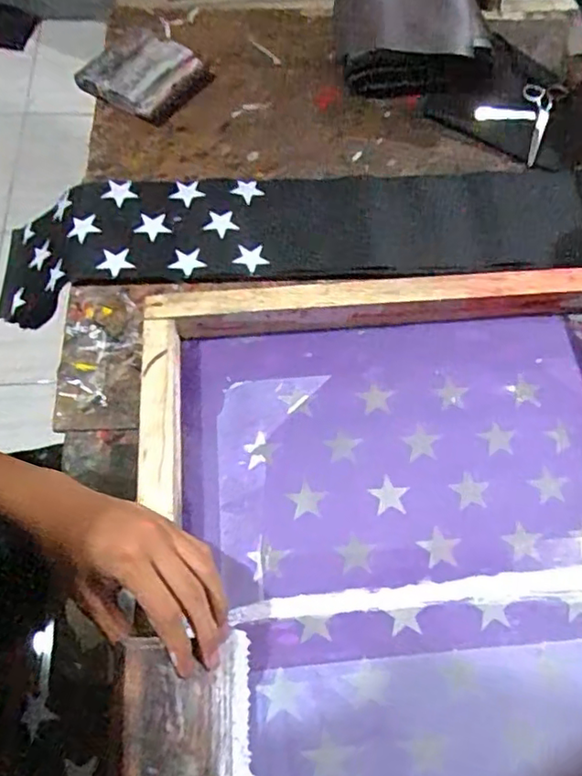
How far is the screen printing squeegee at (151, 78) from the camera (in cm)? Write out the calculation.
Edge pixels: (74, 79), (212, 74)
Actual size ≈ 16.0 cm
Size in the image = √((212 − 74)² + (79 − 74)²) = 138 px
Focal length ≈ 610 px
Distance from the camera = focal length × actual size ÷ size in the image = 610 × 16.0 ÷ 138 = 70.7 cm
